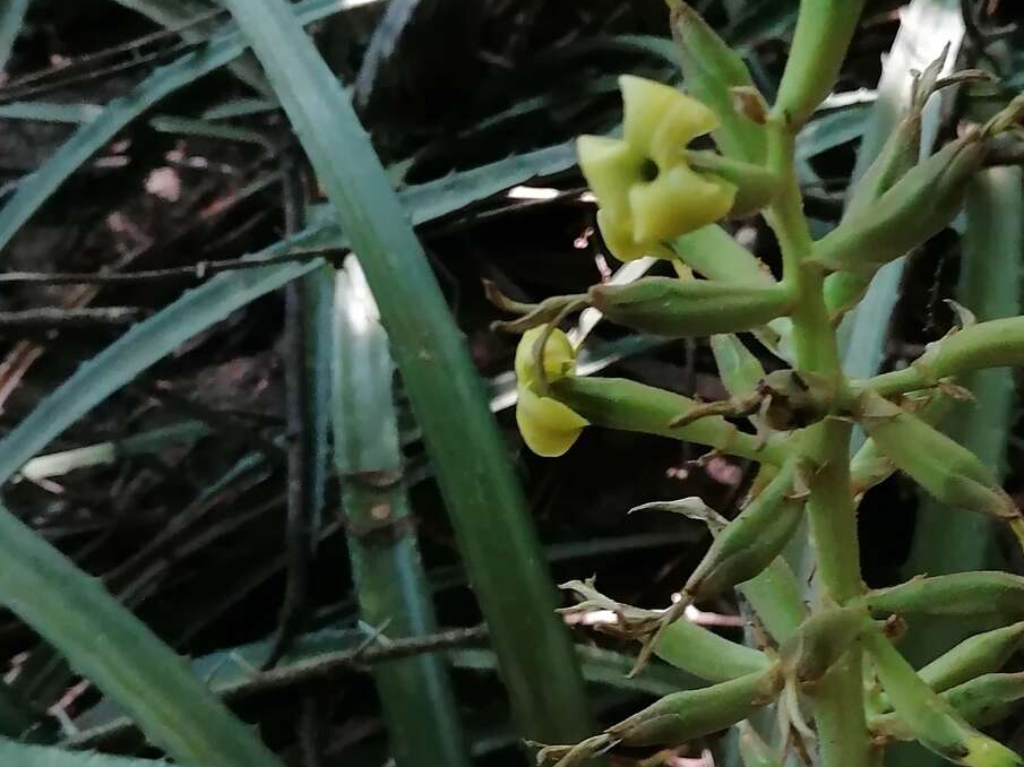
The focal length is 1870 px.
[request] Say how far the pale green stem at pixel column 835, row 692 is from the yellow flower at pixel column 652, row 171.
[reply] Roughly 130 millimeters in a straight line.
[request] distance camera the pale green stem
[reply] 396 millimeters, roughly.
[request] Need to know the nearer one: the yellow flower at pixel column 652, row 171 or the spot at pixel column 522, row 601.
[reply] That's the yellow flower at pixel column 652, row 171.
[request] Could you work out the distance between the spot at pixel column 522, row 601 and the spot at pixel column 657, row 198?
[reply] About 276 millimeters, straight-line.
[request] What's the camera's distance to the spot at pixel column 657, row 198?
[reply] Depth: 308 millimeters.
